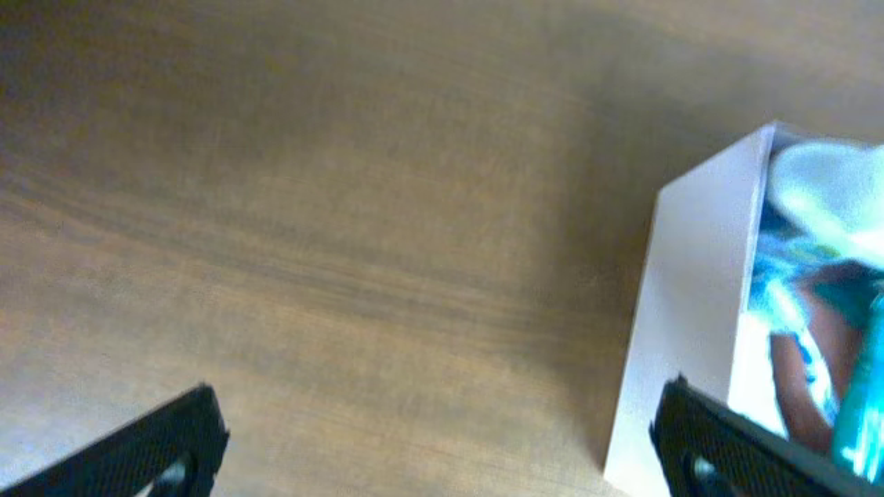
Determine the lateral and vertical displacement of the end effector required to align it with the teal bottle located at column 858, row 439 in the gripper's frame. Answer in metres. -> The gripper should go 0.226 m right and 0.127 m down.
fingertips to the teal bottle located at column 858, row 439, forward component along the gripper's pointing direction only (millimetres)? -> 101 mm or so.
